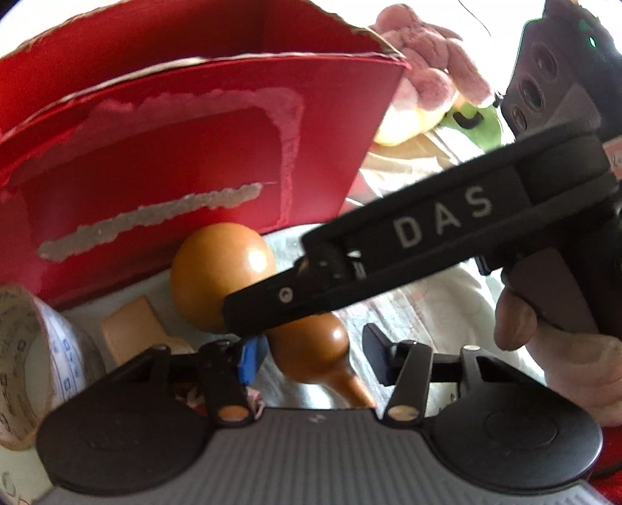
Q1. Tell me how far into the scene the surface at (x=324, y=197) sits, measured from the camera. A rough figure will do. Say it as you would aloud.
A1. Seven inches.

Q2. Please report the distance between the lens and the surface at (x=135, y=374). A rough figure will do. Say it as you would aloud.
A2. Three inches.

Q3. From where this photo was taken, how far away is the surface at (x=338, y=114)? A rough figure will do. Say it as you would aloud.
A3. Five inches.

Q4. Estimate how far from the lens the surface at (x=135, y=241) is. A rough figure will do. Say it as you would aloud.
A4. Five inches.

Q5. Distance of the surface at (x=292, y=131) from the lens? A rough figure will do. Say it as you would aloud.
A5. Five inches.

